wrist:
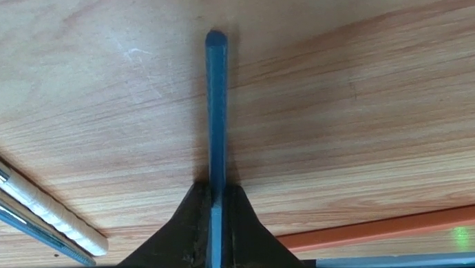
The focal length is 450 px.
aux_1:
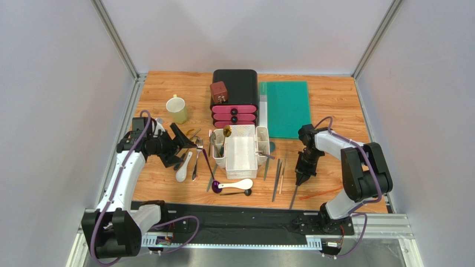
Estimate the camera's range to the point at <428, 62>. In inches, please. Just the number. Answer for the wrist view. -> 3.5
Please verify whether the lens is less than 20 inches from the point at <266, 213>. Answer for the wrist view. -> Yes
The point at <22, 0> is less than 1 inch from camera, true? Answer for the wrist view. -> No
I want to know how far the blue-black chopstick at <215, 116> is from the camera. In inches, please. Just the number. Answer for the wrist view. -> 4.1
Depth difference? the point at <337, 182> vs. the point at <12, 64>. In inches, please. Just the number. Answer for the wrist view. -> 2.0
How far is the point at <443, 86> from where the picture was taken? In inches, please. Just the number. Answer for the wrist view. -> 3.8
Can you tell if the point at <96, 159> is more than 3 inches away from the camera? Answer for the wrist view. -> Yes
